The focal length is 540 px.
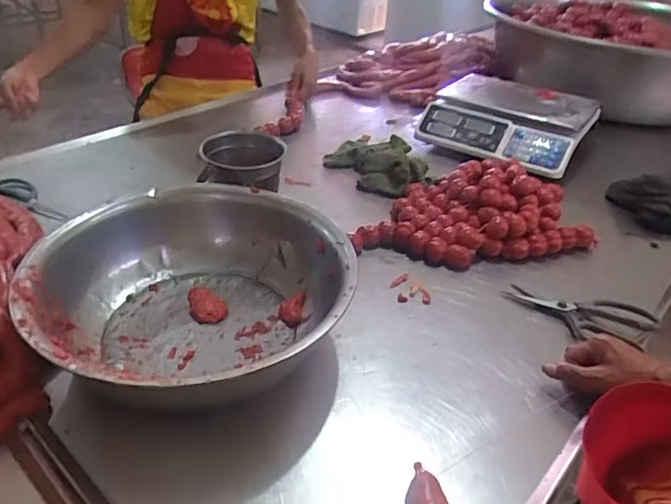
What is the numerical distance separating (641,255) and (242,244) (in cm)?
68.9

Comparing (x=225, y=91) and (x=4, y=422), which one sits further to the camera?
(x=225, y=91)

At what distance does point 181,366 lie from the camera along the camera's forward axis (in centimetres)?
65.5

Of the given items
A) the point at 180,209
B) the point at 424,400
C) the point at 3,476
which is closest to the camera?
the point at 3,476

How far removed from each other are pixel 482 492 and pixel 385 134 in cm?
88.0

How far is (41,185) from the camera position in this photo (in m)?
1.090

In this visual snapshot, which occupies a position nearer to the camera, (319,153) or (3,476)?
(3,476)

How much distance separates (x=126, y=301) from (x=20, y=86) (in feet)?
2.351

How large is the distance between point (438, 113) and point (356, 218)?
0.371 metres

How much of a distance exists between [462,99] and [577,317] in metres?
0.709

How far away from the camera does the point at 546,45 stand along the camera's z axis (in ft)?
4.662

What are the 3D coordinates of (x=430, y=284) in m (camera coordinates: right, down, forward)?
(0.143, 0.048, 0.817)

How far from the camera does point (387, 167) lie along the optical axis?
103.6 centimetres

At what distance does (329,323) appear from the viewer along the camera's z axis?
0.570 m

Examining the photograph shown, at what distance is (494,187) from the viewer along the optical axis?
0.924 m

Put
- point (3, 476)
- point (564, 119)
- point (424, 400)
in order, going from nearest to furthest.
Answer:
point (3, 476)
point (424, 400)
point (564, 119)

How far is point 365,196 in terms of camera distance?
40.71 inches

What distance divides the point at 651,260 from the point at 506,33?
101.1 cm

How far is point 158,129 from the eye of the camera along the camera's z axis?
127.5cm

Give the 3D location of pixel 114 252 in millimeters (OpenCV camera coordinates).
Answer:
(-305, 1, 750)

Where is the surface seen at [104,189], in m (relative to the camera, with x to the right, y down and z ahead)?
(-0.484, -0.132, 1.136)

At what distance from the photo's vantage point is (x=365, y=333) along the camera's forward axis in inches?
28.02

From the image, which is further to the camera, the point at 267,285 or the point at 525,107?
the point at 525,107
